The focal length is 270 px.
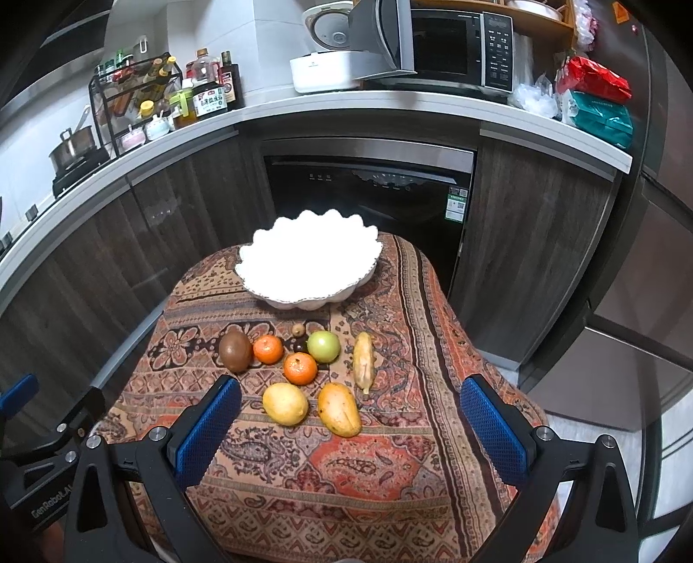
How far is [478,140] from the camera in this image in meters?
0.427

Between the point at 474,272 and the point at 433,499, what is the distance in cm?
56.4

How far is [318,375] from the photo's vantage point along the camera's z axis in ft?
1.248

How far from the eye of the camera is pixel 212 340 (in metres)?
0.435

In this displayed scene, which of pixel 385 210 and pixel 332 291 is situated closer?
pixel 332 291

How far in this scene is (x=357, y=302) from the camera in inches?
18.99

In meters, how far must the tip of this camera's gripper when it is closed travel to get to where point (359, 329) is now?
0.310

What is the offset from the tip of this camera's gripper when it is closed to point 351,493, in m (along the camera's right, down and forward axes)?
(0.001, 0.195, 0.126)

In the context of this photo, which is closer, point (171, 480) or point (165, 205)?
point (171, 480)

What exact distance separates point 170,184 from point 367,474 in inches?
28.33

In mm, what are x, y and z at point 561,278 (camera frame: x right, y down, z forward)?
(531, -49, 515)

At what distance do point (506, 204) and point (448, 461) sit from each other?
51.2 cm

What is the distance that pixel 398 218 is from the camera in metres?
0.657

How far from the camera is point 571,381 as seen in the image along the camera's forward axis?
0.539m

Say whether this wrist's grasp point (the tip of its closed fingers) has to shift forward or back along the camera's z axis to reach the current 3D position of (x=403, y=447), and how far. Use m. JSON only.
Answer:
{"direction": "forward", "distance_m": 0.160}

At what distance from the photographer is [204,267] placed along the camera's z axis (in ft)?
1.971

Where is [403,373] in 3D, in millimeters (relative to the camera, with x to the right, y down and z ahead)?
(76, 109, 366)

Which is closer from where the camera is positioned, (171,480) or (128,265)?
(171,480)

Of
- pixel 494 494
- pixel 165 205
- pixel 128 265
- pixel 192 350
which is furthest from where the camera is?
pixel 165 205

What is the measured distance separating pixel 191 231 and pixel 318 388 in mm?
557

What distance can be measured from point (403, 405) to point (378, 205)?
1.639 feet

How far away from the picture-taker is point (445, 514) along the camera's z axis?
209 millimetres

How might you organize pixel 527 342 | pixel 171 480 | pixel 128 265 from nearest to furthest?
pixel 171 480 < pixel 128 265 < pixel 527 342

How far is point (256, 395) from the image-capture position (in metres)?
0.361

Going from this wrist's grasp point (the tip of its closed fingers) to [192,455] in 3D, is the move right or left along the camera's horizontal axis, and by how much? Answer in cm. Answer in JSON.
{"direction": "left", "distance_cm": 5.2}

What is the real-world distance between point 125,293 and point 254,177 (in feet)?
1.718

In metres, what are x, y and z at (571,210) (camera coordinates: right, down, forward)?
(0.477, -0.188, 0.405)
